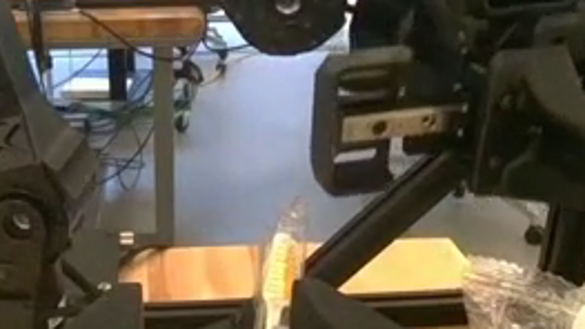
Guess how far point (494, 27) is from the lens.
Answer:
304 mm
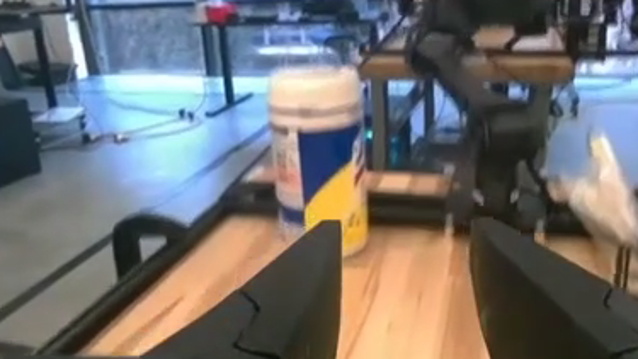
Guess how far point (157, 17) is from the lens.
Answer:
5344 mm
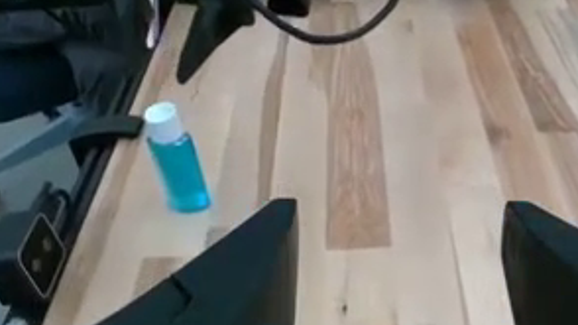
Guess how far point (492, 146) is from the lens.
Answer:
520 mm
